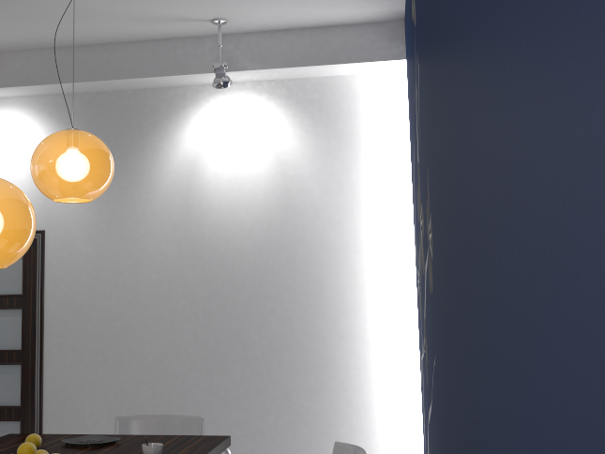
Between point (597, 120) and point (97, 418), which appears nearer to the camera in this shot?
point (597, 120)

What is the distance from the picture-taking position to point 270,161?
656 centimetres

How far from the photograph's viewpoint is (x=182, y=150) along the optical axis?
6644 mm

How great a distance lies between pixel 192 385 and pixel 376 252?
1752 mm

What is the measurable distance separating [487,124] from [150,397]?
5.38m

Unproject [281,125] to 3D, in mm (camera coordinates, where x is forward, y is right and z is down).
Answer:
(6582, -165, -807)

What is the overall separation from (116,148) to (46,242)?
0.96 m

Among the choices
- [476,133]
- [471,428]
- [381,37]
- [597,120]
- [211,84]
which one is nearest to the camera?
[597,120]

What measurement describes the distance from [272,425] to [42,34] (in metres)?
3.46

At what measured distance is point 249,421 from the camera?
638 centimetres

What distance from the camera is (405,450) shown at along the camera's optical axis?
6.25 meters

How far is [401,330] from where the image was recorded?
20.8ft

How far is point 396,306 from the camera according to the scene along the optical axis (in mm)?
6356

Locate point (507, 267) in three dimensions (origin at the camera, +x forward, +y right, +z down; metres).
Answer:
(1.37, 0.33, 0.07)

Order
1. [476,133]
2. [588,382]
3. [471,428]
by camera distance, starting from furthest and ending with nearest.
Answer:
[471,428] > [476,133] > [588,382]

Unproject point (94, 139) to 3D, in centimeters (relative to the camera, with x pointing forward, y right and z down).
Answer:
(347, -88, -37)

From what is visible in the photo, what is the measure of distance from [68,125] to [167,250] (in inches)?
53.6

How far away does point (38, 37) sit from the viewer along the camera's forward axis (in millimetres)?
6250

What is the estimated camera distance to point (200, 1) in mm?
5677

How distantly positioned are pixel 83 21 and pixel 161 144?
1.20m

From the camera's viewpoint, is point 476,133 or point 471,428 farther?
point 471,428

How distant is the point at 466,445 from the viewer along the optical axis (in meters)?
2.32

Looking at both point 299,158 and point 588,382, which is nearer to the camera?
point 588,382
